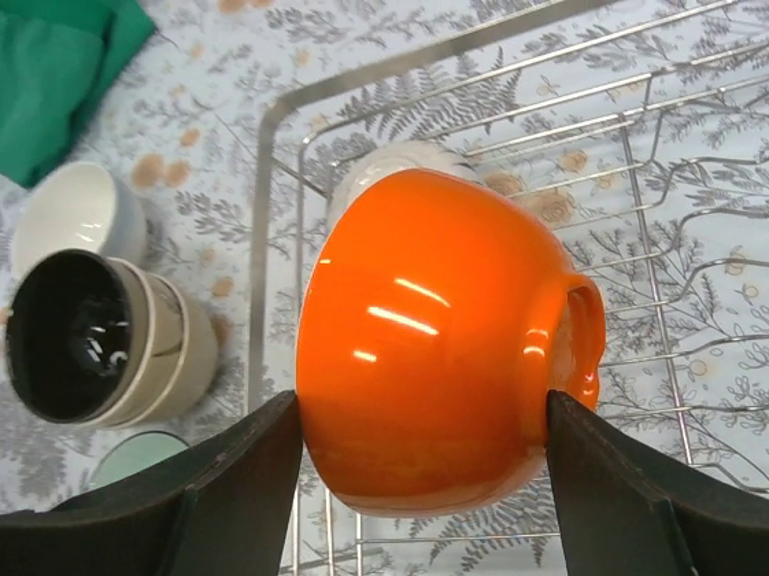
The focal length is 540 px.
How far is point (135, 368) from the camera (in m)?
0.332
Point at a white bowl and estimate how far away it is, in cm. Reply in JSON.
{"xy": [81, 206], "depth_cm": 48.1}
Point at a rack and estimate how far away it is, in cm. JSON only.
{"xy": [687, 143], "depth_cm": 34.8}
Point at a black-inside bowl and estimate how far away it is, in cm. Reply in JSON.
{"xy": [69, 325], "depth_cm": 38.2}
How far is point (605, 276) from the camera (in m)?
0.344
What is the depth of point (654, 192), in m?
0.347
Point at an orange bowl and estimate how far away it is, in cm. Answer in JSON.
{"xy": [450, 312], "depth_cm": 13.5}
